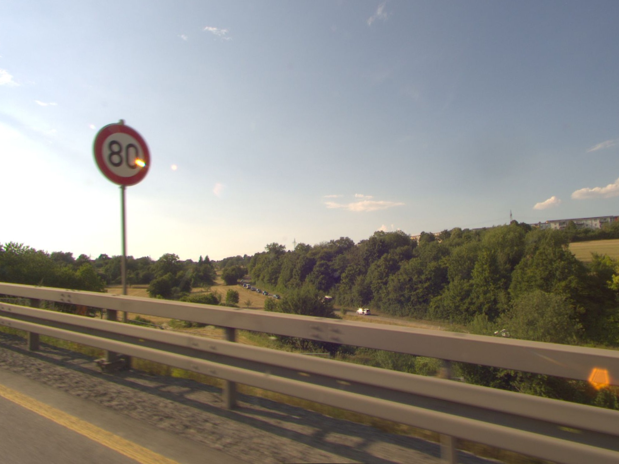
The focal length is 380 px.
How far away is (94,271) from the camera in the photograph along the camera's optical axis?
69.5 metres

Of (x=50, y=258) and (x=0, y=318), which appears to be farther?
(x=50, y=258)

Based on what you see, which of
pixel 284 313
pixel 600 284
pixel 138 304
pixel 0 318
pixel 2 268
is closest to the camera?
pixel 138 304

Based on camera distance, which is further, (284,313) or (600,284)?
(600,284)

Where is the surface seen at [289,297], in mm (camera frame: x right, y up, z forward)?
(-2705, -8813, 52557)

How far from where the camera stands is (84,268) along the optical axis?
68658 mm

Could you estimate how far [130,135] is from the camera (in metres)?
4.90

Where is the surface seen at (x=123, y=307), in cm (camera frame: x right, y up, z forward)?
(-213, -84, 444)

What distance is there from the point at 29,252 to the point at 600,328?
102610mm

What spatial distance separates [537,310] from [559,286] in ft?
140

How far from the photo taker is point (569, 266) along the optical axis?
2794 inches

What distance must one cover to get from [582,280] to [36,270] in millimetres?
97523

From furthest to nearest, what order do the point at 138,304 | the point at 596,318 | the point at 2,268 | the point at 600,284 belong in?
1. the point at 600,284
2. the point at 596,318
3. the point at 2,268
4. the point at 138,304

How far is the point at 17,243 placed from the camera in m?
68.9

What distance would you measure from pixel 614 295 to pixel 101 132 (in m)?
92.3

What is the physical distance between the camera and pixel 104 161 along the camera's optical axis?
464 cm

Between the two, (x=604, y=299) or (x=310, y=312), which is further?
(x=604, y=299)

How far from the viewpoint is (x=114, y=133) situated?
186 inches

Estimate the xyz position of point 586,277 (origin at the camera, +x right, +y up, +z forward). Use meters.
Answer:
(52.24, -8.28, 69.63)

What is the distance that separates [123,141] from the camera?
484 centimetres

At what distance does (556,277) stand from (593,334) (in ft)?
36.7

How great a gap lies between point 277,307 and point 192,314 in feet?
80.9

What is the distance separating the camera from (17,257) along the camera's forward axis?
6912 cm
